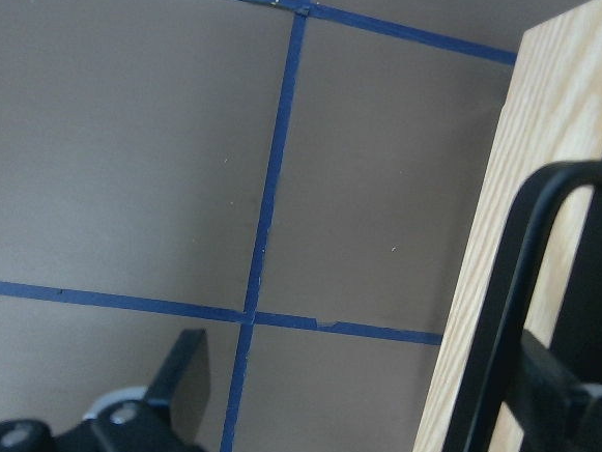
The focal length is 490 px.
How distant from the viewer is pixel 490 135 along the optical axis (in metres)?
0.385

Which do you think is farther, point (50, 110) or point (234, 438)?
point (234, 438)

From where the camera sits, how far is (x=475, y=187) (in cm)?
38.9

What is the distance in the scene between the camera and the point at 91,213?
14.09 inches

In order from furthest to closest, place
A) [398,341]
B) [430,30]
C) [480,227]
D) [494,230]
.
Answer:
[398,341], [430,30], [480,227], [494,230]

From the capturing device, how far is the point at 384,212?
1.256 ft

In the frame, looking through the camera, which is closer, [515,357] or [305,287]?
[515,357]

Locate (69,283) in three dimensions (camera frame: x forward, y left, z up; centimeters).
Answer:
(36.2, 17.0, -4.2)

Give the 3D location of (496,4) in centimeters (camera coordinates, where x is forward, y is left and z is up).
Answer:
(37.3, -15.3, 17.3)

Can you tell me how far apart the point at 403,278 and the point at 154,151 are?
0.216m

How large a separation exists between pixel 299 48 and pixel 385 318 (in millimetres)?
222

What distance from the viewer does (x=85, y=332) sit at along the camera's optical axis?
0.368 metres

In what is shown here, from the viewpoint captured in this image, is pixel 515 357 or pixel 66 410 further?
pixel 66 410

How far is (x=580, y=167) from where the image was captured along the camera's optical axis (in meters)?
0.128

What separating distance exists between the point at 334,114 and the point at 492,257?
0.514ft

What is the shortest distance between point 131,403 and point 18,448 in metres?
0.022

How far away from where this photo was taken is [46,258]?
1.175ft

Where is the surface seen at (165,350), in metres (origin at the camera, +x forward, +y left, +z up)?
(0.376, 0.104, -0.096)

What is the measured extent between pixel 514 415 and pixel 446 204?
0.273 meters

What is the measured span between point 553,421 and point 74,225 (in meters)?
0.337

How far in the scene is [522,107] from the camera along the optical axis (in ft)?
0.981

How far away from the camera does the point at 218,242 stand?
37.1 cm

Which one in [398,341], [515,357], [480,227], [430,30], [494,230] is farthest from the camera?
[398,341]
